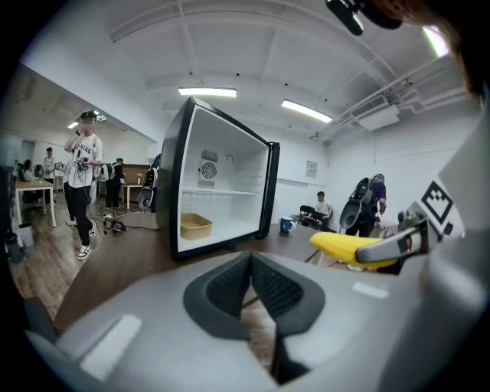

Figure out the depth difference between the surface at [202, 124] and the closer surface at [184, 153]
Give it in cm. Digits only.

9

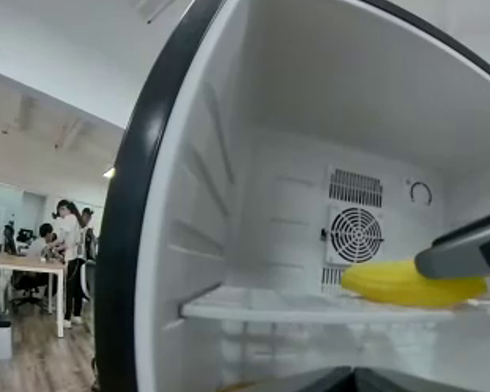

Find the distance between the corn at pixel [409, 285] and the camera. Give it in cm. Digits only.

17

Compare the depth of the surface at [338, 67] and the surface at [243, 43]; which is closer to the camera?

surface at [243, 43]

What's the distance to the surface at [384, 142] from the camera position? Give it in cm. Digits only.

32

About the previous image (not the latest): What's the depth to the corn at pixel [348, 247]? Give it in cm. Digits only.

14

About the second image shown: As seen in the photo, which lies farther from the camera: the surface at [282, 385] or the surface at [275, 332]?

surface at [275, 332]

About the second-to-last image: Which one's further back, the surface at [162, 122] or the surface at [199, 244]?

surface at [162, 122]

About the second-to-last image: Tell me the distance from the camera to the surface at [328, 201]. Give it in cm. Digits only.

354

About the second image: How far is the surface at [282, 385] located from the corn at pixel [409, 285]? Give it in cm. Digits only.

16

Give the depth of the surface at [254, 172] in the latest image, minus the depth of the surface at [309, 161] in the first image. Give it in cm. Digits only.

-362

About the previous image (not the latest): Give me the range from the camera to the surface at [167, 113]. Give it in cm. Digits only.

288

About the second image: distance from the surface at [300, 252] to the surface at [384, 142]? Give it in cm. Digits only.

21

